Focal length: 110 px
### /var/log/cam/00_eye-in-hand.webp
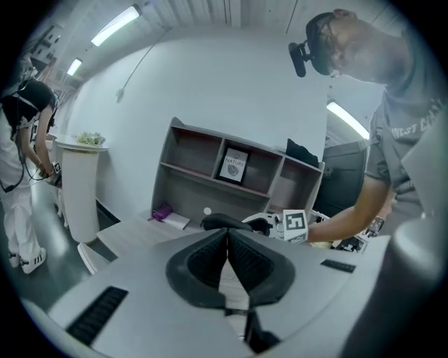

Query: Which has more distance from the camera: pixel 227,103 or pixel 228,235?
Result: pixel 227,103
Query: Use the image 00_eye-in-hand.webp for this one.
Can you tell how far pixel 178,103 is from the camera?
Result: 24.7 inches
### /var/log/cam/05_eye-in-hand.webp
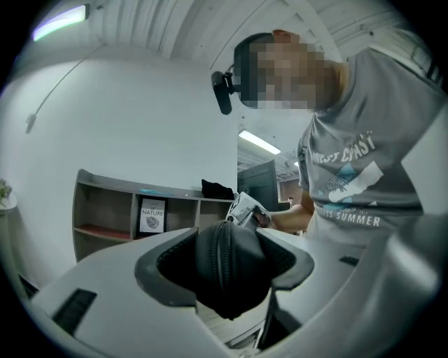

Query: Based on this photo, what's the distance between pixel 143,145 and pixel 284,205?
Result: 99.3 inches
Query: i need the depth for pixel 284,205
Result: 82.9 inches
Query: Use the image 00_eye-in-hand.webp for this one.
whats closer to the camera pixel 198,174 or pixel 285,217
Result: pixel 285,217
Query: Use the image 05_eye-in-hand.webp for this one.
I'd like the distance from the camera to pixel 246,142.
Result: 106.1 inches
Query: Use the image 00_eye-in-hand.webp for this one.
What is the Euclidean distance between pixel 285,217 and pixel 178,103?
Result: 35.5 inches
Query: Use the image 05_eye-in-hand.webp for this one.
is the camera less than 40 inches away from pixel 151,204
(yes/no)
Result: yes
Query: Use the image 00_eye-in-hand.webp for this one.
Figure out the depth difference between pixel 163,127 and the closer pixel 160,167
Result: 4.5 inches
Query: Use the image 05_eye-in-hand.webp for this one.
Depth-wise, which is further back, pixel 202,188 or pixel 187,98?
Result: pixel 187,98
